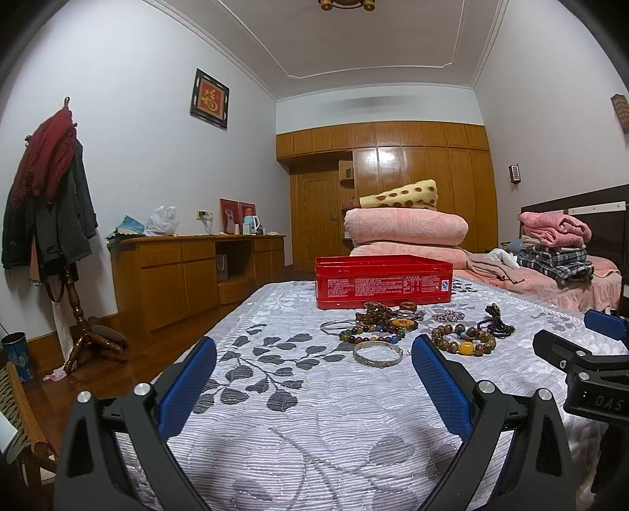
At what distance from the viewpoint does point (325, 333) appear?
10.98 inches

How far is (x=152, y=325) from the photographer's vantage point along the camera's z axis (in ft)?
4.25

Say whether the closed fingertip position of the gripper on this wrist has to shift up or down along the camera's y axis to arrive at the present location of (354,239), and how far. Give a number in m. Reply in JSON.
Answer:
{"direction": "up", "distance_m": 0.184}

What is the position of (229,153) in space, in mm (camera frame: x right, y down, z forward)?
(-1067, -1438, 2658)

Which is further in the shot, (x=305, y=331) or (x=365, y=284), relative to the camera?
(x=365, y=284)

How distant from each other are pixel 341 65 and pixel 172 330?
3996mm

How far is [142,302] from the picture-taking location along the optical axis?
1.24 metres

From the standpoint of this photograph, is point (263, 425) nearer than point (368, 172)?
Yes

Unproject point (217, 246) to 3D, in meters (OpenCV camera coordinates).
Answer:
(-0.951, -0.212, 2.216)

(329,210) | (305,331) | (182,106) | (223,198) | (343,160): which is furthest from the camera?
(329,210)

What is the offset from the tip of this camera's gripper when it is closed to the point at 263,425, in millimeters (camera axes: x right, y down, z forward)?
(-30, 61, -9)

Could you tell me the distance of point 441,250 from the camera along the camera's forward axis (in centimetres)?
108.8

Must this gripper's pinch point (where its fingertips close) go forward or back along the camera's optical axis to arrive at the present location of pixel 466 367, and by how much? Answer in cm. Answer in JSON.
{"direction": "forward", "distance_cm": 3.7}

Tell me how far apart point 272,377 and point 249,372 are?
21 mm

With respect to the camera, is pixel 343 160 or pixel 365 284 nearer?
pixel 365 284

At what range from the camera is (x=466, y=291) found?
440mm

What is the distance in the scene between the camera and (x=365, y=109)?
3.29 m

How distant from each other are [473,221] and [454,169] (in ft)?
2.77

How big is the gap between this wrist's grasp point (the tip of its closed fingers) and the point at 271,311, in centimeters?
25.1

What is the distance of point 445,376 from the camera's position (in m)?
0.07

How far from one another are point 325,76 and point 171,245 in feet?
11.59

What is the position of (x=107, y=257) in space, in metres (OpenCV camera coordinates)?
(-1.535, -0.079, 1.291)

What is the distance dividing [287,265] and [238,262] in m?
1.78

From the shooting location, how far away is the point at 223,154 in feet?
8.34

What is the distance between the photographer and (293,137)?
3705mm

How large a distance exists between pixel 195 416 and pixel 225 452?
0.04m

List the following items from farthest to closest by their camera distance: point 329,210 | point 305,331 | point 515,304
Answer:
1. point 329,210
2. point 515,304
3. point 305,331
